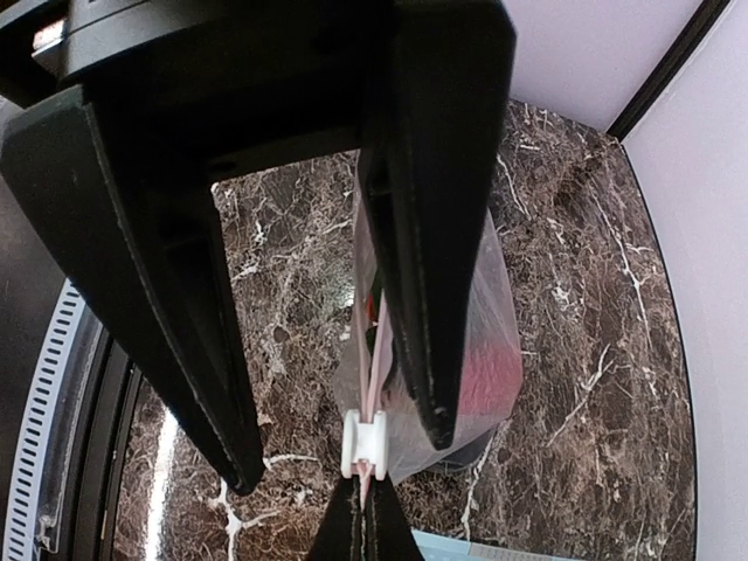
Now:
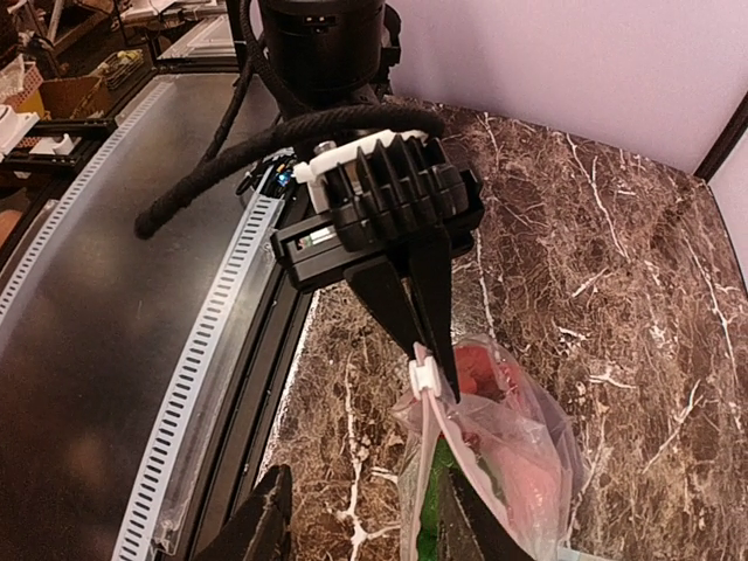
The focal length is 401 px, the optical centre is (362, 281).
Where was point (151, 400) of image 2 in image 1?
[20, 388]
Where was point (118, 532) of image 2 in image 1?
[4, 532]
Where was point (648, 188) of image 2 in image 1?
[554, 144]
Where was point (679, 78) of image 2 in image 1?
[593, 33]
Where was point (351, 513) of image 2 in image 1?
[222, 501]
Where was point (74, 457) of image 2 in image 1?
out of view
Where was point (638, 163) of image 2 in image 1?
[545, 117]
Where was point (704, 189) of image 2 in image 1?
[616, 148]
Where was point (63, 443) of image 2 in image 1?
out of view
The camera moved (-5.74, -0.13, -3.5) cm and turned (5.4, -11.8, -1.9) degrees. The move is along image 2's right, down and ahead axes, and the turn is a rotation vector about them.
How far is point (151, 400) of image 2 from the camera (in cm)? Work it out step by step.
Same point in image 1: (20, 388)
Lens distortion: too large to triangulate
Estimated depth ≈ 39.1 cm
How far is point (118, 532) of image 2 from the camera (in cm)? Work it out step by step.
Same point in image 1: (4, 532)
Lens distortion: too large to triangulate
Estimated depth ≈ 31.1 cm
